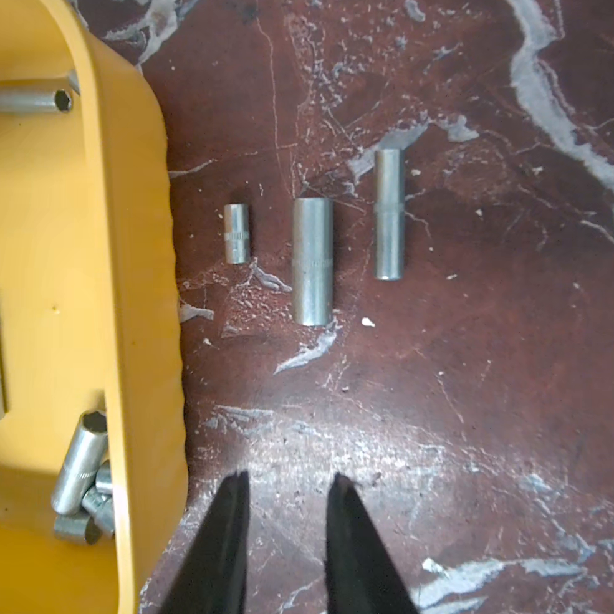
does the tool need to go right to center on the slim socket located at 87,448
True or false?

false

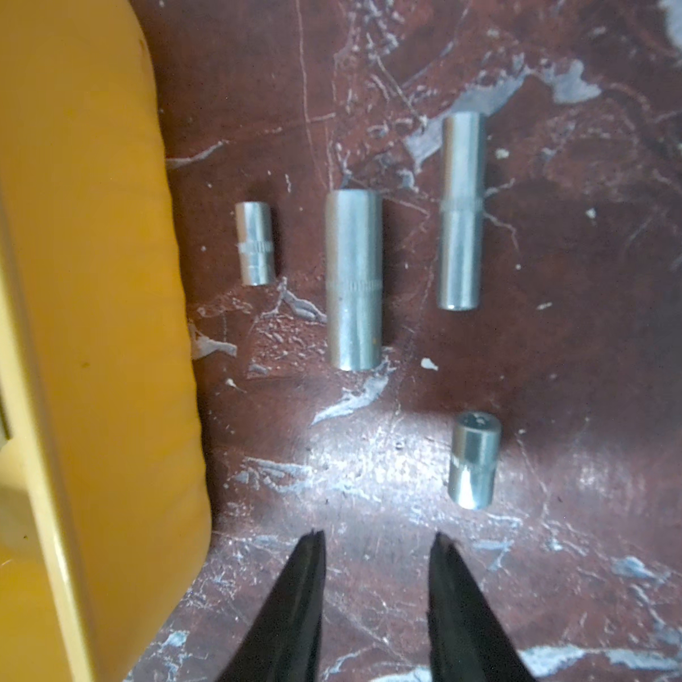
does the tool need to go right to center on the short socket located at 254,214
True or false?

false

